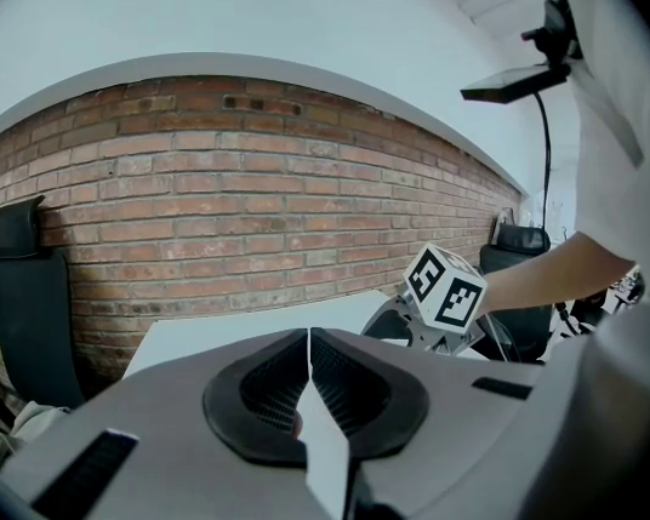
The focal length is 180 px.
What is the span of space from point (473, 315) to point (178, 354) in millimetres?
567

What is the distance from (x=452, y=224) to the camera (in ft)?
3.09

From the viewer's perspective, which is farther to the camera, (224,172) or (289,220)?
(289,220)

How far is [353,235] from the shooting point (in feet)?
2.14

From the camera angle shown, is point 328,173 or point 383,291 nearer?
point 328,173

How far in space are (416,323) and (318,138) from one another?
1.820 feet

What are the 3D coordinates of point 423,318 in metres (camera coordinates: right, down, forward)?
(0.108, 0.065, 0.188)

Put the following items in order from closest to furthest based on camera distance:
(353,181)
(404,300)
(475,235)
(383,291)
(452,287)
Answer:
1. (452,287)
2. (404,300)
3. (353,181)
4. (383,291)
5. (475,235)

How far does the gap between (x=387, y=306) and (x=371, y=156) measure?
54.5 centimetres

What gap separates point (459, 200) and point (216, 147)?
120.4cm

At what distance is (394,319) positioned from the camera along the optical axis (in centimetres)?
28.4

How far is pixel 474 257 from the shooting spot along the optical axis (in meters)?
1.19

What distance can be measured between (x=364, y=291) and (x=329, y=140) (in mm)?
581

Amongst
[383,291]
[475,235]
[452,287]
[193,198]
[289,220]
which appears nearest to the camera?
[452,287]

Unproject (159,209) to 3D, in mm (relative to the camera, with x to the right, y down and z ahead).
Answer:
(-442, -131, 369)

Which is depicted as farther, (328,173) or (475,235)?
(475,235)

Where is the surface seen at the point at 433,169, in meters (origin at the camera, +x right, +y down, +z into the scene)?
(0.530, -0.427, 0.760)

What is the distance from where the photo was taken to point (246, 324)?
19.76 inches

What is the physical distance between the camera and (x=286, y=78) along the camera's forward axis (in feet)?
1.14

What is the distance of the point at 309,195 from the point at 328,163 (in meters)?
0.12

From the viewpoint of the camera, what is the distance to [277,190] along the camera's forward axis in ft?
1.63

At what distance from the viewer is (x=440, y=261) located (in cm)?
18.9

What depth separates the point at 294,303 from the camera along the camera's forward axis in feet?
2.04
